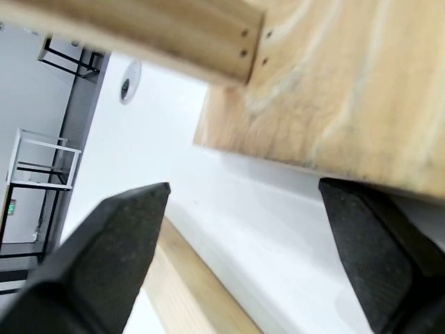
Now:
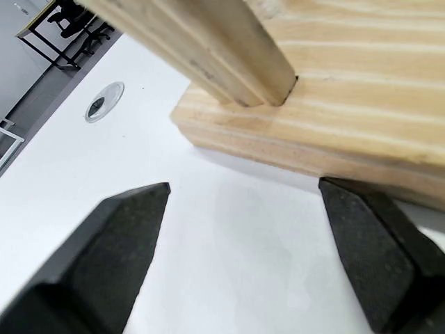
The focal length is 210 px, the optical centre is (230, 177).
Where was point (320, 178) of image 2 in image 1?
on the gripper
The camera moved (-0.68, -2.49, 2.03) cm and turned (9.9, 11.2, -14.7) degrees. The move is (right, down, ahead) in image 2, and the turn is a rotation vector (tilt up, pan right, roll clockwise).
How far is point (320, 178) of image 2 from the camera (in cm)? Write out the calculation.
Same point in image 1: it moves with the camera, so can't triangulate
Depth ~ 9.7 cm
